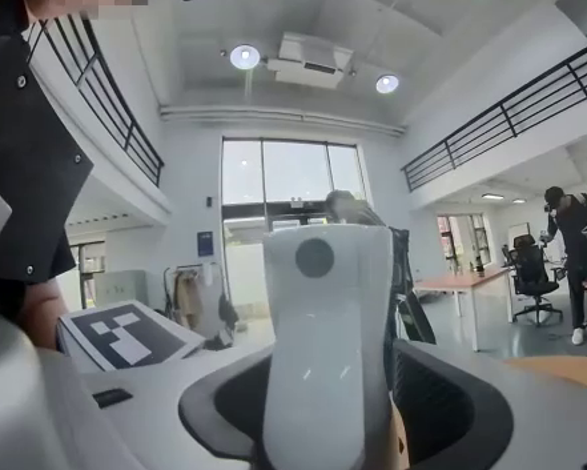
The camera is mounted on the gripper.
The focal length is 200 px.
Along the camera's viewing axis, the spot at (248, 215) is 5.87 m out.
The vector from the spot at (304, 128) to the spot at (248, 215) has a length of 3.40 m.
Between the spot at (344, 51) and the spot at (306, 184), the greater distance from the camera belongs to the spot at (306, 184).
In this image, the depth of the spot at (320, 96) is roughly 6.23 m.
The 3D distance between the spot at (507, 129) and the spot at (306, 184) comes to 5.99 m.
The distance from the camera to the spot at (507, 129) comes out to 2.79 m.
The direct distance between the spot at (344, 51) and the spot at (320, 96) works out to 2.12 m.
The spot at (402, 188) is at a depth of 6.61 m.
